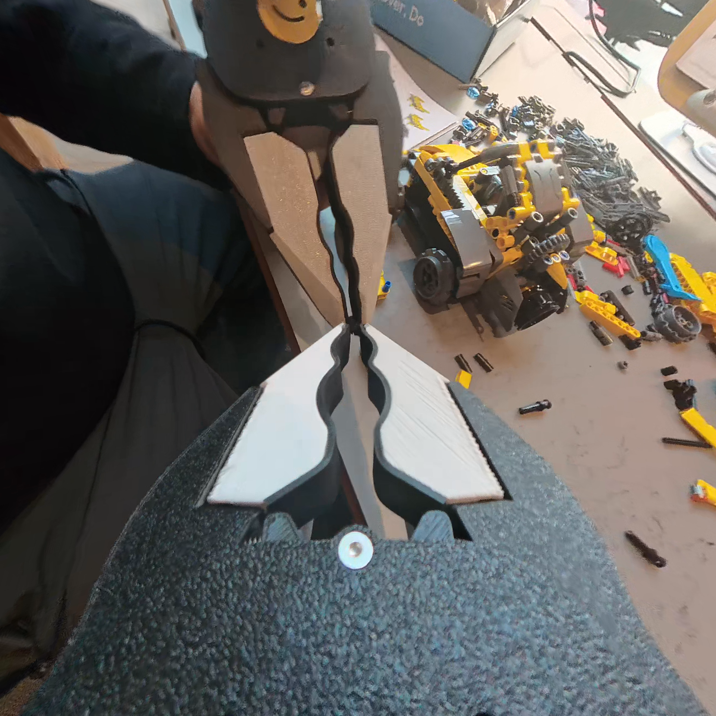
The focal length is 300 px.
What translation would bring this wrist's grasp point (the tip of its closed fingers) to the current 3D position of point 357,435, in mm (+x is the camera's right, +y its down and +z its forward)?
(0, 62, 35)

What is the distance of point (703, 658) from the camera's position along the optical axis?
0.181 meters

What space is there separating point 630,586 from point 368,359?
0.228m

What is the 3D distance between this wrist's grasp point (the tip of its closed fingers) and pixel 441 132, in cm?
31.3

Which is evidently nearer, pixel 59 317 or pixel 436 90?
pixel 59 317

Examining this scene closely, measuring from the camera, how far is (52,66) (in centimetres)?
19.2

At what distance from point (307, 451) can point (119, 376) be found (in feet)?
0.830

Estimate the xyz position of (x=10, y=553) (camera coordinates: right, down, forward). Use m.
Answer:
(-0.215, 0.121, 0.185)

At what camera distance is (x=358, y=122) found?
14.4 cm

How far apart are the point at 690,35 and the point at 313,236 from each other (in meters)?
0.552

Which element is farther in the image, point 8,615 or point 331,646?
point 8,615

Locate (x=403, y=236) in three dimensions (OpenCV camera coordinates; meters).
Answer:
(0.040, -0.106, 0.262)

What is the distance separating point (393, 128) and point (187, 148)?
15.0 centimetres

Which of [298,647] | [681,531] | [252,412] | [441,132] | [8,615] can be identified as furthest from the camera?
[441,132]

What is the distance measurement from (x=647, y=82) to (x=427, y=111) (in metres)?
0.522

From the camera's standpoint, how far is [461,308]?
0.246m

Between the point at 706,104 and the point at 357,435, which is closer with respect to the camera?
the point at 357,435

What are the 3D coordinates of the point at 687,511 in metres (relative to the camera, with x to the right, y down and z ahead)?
(0.239, 0.111, 0.218)

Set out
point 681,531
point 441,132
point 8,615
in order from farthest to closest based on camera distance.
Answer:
1. point 441,132
2. point 681,531
3. point 8,615

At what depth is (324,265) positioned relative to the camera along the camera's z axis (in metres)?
0.146

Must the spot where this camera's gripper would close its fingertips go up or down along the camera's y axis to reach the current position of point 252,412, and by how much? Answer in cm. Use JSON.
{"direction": "down", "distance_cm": 2.9}

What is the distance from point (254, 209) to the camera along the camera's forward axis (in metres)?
0.136

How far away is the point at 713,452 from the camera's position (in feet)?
0.802

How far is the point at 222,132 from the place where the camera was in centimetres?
13.0

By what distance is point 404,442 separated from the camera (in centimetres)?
7.6

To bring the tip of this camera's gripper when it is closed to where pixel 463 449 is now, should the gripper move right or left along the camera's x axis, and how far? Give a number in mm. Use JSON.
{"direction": "right", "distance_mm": 27}

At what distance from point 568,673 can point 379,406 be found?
7.7 cm
